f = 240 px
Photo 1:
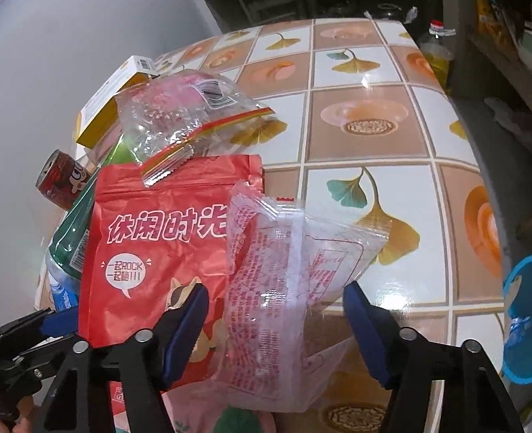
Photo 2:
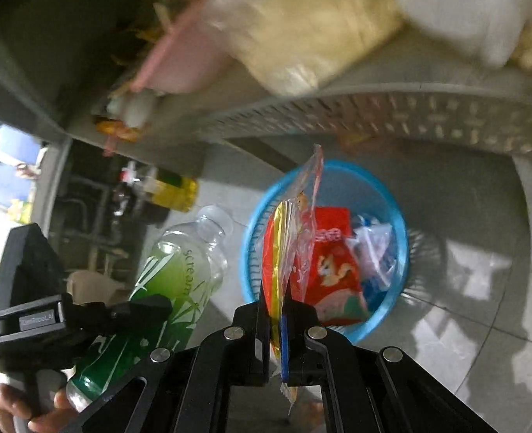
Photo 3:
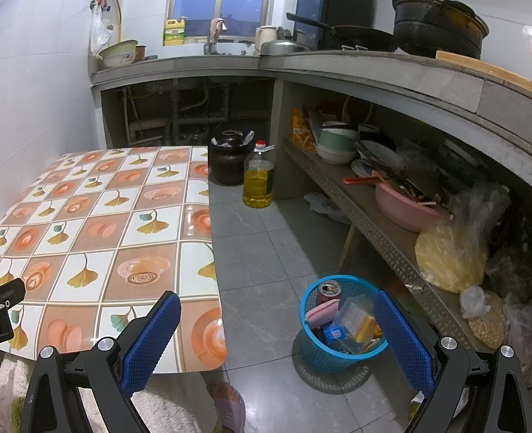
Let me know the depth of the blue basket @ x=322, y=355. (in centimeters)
47.4 cm
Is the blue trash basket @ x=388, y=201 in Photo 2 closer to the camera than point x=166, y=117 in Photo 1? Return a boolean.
false
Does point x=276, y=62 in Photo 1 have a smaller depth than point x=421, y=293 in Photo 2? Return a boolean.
true
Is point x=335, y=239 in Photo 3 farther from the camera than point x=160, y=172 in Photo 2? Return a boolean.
true
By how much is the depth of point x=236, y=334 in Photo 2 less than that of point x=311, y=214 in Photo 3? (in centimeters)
114.6 cm
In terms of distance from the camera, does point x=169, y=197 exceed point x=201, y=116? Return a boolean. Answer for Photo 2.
true
